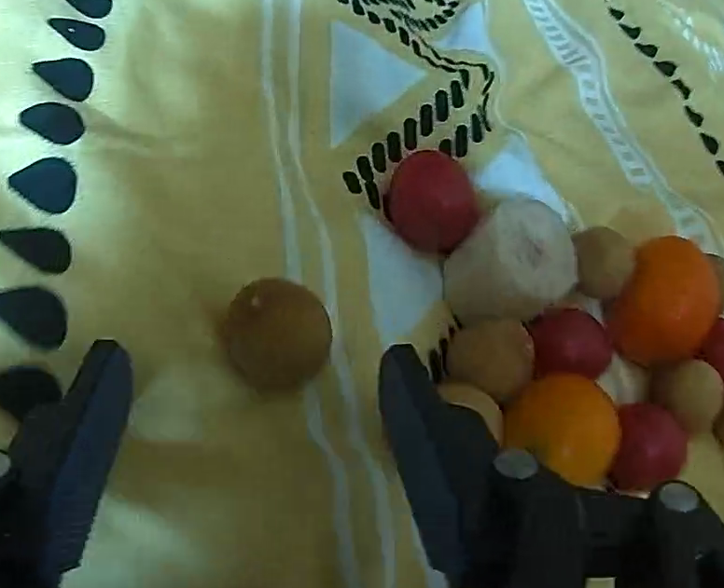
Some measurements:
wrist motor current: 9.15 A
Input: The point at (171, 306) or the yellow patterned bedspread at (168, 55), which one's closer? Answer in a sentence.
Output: The point at (171, 306) is nearer.
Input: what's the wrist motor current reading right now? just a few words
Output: it's 9.15 A
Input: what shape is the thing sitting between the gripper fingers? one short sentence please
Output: it's round, like a ball.
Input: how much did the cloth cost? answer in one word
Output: unknown
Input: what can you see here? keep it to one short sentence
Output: a pile of red, orange and brownish round things with a pale chunky piece, one brown round thing on its own, a patterned yellow cloth and two dark gripper fingers.
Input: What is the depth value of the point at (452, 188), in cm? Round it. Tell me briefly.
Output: 16 cm.
